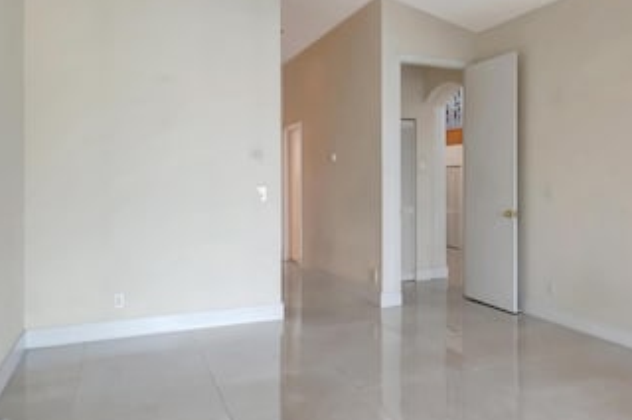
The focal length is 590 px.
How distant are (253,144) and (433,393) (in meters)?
2.74

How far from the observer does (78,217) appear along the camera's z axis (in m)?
4.98

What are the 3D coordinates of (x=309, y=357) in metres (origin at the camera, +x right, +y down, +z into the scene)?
(-0.02, 1.08, 4.42)

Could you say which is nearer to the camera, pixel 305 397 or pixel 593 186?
pixel 305 397

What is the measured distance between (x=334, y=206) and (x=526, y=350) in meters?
3.43

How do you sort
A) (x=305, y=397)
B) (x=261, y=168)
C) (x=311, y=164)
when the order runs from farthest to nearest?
(x=311, y=164), (x=261, y=168), (x=305, y=397)

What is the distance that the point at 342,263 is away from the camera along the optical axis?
7.09 meters

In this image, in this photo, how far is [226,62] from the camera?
5233 mm

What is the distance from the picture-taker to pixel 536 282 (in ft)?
17.3

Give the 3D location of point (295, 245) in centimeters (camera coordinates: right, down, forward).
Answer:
(-28, 55, 950)

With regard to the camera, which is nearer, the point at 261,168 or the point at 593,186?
the point at 593,186

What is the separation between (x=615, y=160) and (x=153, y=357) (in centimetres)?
381

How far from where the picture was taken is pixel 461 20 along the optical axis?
5779 mm

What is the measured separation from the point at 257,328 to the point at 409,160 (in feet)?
10.5

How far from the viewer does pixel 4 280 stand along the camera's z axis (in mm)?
4180

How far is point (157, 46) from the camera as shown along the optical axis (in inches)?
200

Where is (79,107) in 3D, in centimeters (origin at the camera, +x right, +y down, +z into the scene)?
(-183, -83, 492)

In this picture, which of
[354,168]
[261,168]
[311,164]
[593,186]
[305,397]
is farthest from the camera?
[311,164]

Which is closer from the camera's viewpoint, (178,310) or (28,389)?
(28,389)

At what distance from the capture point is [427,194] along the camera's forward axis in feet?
24.3

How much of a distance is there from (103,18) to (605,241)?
442cm

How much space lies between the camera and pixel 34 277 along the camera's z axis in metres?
4.92

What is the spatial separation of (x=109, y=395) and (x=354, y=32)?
4.34 metres
